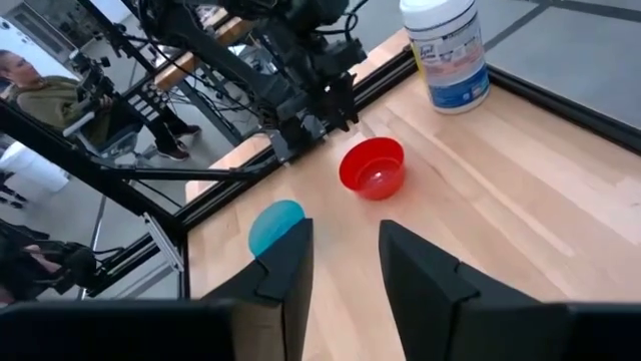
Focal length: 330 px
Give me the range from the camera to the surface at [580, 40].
Around 67.7 inches.

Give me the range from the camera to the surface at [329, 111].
Around 20.6 inches.

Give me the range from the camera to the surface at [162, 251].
Around 27.7 inches.

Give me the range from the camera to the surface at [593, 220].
Around 15.2 inches.

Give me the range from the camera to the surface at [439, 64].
Around 20.5 inches.

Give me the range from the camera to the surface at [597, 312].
Around 1.4 inches.

